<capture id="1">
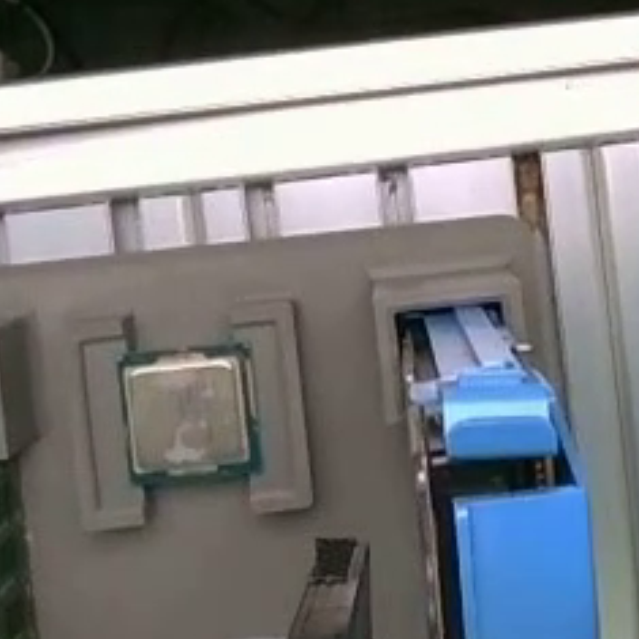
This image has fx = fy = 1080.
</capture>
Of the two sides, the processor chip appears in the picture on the left.
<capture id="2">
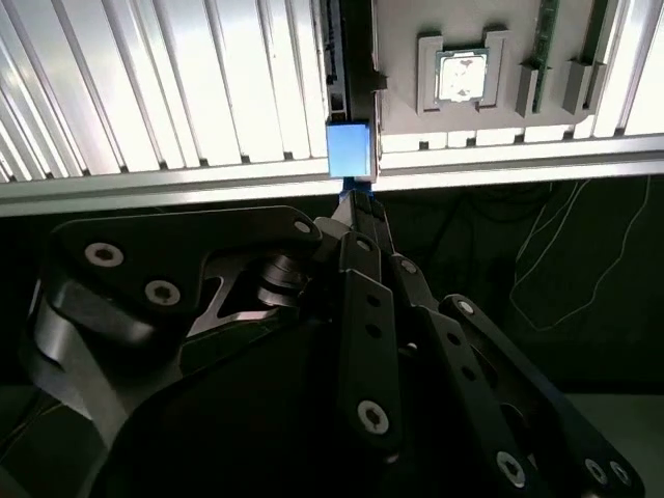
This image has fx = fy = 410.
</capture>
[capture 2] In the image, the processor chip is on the right.
